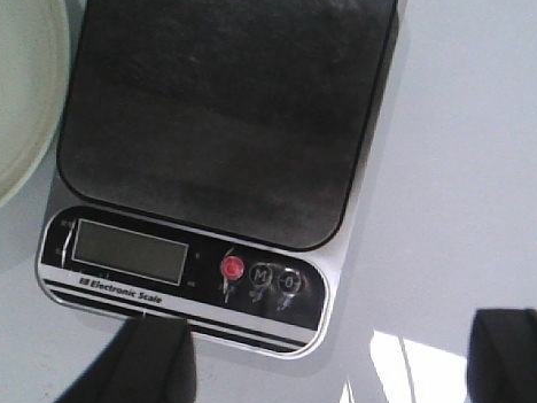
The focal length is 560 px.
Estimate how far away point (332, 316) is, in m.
0.303
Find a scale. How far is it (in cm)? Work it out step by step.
Location: (233, 59)
Edges: (66, 98), (364, 160)
Size in the image = sqrt((364 - 66)**2 + (160 - 98)**2) = 304 px
True size ~ 14.0 cm
Depth = focal length * true size / size in the image = 560 * 14.0 / 304 = 25.8 cm
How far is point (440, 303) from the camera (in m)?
0.302
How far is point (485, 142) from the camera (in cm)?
29.9
